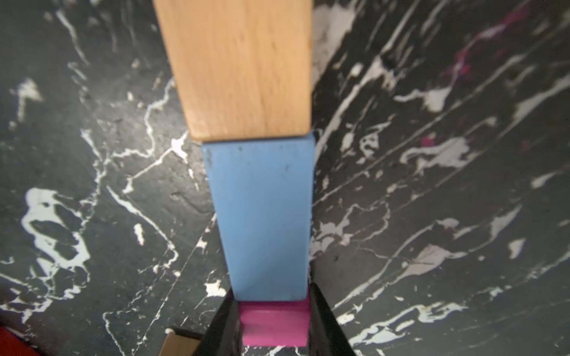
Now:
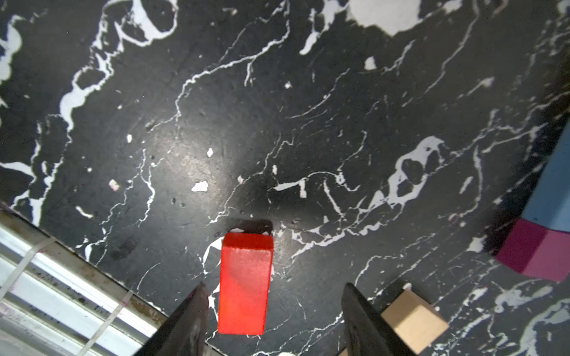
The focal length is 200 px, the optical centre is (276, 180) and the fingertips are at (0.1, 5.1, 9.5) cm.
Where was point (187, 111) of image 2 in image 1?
out of view
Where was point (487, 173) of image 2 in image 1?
[156, 217]
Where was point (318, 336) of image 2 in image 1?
out of view
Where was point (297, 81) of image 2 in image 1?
out of view
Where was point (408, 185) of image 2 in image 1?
[68, 247]
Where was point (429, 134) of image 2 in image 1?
[27, 187]
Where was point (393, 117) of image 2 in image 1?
out of view
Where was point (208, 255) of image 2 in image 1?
out of view
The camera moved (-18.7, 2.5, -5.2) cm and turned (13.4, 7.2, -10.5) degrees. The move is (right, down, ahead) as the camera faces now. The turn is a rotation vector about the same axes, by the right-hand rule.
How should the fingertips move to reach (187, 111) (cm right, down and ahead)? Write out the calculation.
In image 1: out of view, so can't triangulate
Depth by eye ≈ 10.6 cm
Right of the camera ≈ -4.7 cm
Down from the camera ≈ -3.4 cm
Offset = (right, down, depth) − fingertips = (-4.7, -3.4, 10.6) − (0.1, 5.1, 9.5) = (-4.8, -8.5, 1.1) cm
Between the fingers? no
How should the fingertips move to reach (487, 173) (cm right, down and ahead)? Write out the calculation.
In image 1: (156, 217)
Lens distortion: small
With the camera's turn undone = (156, 217) rotated by (-13.4, -7.2, 10.5) degrees = (99, 245)
Disparity in x = 99 − 487 = -388 px
Pixels from centre = 99 − 276 = -177 px
Depth = (focal length × move right − pixels from centre × move ahead) ÷ disparity = (200 × (-18.7) − (-177) × (-5.2)) ÷ (-388) = (-3740 − 920.4) ÷ (-388) = -4660.4 ÷ (-388) = 12.0 cm
Right of the camera = (x − centre x) × depth ÷ focal length = (487 − 276) × 12.0 ÷ 200 = 12.7 cm
Down from the camera = (y − centre y) × depth ÷ focal length = (173 − 180) × 12.0 ÷ 200 = -0.4 cm
Offset = (right, down, depth) − fingertips = (12.7, -0.4, 12.0) − (0.1, 5.1, 9.5) = (12.6, -5.5, 2.5) cm
Between the fingers? no
